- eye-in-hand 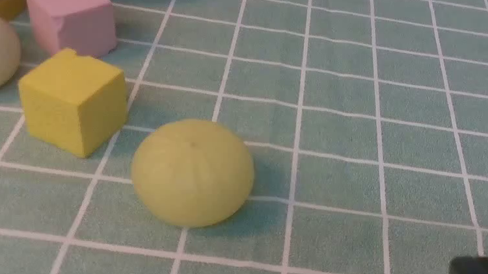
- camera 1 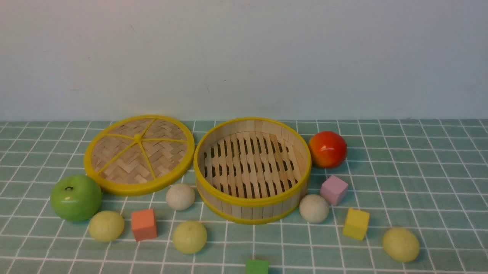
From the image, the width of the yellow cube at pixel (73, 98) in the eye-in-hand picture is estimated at 5.4 cm.
